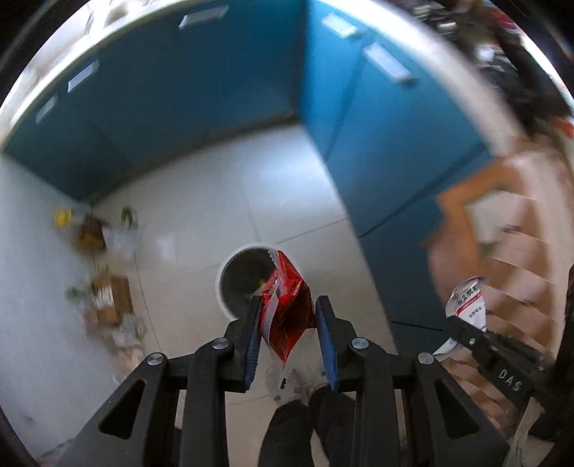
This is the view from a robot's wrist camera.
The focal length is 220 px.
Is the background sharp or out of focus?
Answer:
Out of focus
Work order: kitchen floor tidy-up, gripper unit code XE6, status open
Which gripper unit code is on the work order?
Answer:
The gripper unit code is XE6.
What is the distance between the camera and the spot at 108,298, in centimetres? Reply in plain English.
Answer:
Estimated at 61.4 centimeters.
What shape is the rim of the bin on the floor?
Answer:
Round
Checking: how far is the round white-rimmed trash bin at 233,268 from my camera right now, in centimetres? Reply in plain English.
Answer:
Around 60.3 centimeters.
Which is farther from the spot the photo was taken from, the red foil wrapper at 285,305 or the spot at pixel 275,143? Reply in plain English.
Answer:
That would be the spot at pixel 275,143.
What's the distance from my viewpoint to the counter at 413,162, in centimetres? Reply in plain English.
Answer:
Somewhere near 35.1 centimeters.
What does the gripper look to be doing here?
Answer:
It seems to be holding a red packet over a bin, probably to throw it away.
